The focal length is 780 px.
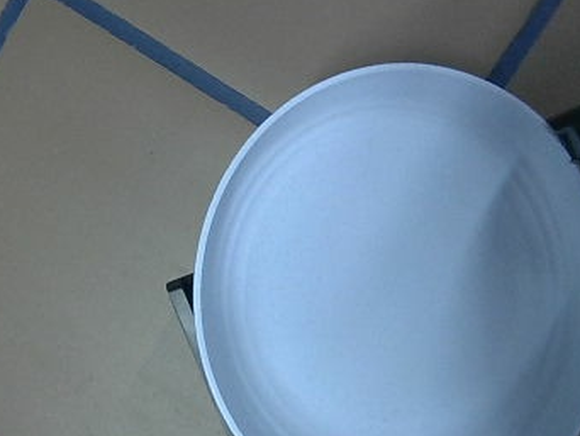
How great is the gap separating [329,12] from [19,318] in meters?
0.22

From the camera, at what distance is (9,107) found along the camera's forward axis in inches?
15.75

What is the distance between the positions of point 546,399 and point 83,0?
0.29m

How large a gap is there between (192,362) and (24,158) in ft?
0.45

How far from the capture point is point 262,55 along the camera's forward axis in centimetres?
39.1

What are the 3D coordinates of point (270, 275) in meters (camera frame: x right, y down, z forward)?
(-0.009, 0.027, 0.369)

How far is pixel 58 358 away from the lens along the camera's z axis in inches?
15.39

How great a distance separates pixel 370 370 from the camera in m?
0.37

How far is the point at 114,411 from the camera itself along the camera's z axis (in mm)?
389

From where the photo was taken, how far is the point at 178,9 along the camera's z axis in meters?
0.39

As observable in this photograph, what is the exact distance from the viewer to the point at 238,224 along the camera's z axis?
0.36 meters

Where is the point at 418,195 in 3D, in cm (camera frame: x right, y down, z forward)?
(5.8, -1.0, 36.8)

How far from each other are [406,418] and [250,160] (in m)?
0.14

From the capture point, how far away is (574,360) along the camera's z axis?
0.34m

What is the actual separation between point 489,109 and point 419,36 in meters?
0.06

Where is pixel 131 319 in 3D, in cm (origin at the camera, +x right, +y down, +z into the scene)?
(-8.0, 5.1, 39.0)

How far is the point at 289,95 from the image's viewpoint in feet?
1.28

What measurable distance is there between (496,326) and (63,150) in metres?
0.23
